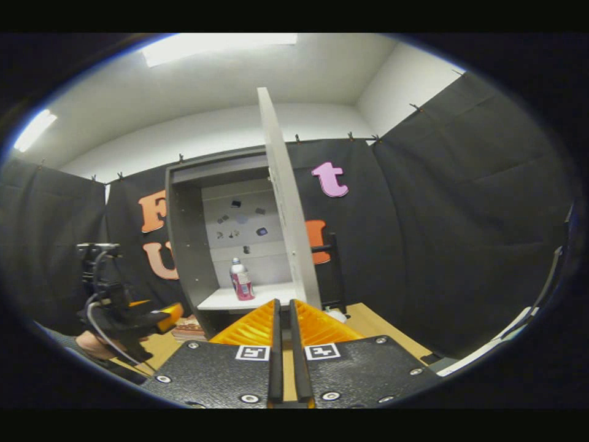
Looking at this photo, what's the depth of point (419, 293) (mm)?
907 millimetres
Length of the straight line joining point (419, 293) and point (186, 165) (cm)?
135.4 centimetres
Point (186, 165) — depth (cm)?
57.6 centimetres
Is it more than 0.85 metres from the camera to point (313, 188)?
yep
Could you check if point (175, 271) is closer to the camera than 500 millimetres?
nope
